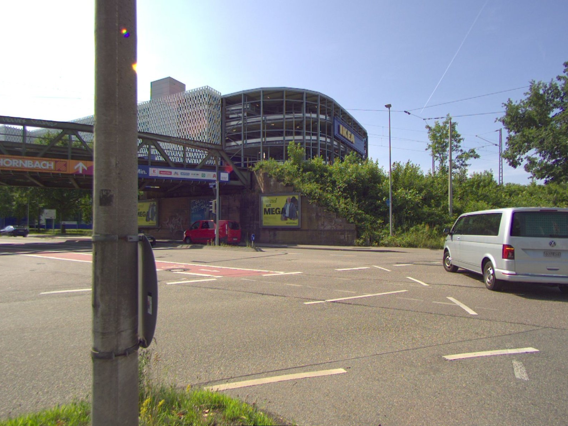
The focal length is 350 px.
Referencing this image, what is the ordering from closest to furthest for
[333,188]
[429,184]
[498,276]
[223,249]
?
[498,276] < [223,249] < [333,188] < [429,184]

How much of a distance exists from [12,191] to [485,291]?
72.3 metres

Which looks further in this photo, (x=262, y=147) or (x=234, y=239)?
(x=262, y=147)

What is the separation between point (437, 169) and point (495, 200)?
9000 mm

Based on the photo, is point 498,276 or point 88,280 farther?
point 88,280

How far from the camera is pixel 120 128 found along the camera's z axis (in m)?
1.73

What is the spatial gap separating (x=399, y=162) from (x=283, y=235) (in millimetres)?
16770

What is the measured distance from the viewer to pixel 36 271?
36.0ft

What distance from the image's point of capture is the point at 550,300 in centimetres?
751

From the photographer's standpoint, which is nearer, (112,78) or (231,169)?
(112,78)

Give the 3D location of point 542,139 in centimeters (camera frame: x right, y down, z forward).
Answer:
(2728, -749, 3850)

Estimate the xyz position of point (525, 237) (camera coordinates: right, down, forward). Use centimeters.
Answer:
(516, 51, 778)

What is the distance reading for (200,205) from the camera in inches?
1325

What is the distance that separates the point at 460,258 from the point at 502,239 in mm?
2969

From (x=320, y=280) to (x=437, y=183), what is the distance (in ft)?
94.0

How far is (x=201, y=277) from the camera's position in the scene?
32.7 feet

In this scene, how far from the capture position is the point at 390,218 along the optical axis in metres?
27.6

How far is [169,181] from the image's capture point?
108 feet

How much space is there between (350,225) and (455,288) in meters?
18.5

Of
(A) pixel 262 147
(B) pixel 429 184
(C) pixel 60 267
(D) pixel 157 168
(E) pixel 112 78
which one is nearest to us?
(E) pixel 112 78

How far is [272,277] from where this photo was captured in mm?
10258

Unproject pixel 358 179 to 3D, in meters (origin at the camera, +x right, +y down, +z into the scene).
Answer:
(6.23, -2.69, 29.73)

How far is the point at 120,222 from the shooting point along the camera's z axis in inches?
67.5
